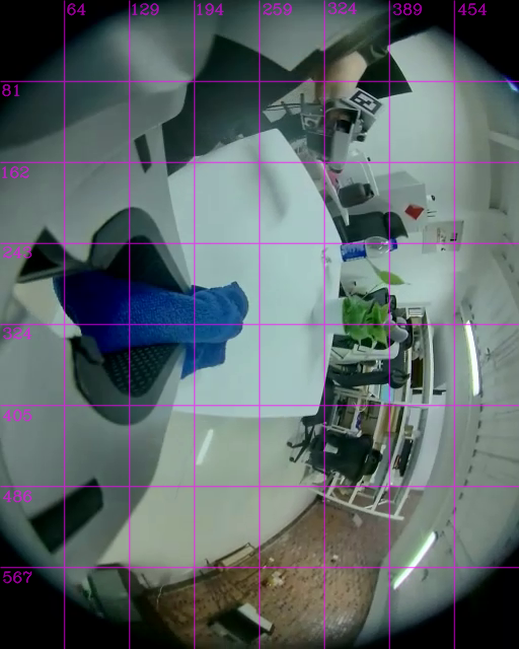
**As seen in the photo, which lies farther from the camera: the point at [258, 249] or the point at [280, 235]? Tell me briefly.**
The point at [280, 235] is the more distant one.

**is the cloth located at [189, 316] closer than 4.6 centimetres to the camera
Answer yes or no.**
No.

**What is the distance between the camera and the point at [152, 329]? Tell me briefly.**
Maybe 7.8 centimetres.

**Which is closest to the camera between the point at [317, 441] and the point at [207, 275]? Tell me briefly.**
It's the point at [207, 275].

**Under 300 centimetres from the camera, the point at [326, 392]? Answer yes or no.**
Yes.

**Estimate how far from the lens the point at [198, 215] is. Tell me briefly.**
About 16.6 centimetres.

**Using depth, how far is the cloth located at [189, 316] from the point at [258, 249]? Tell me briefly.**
Around 20.8 centimetres.

